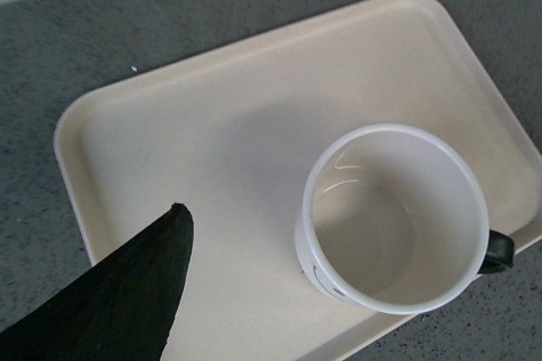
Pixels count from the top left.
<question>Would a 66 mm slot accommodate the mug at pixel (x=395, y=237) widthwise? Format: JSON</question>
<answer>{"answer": false}</answer>
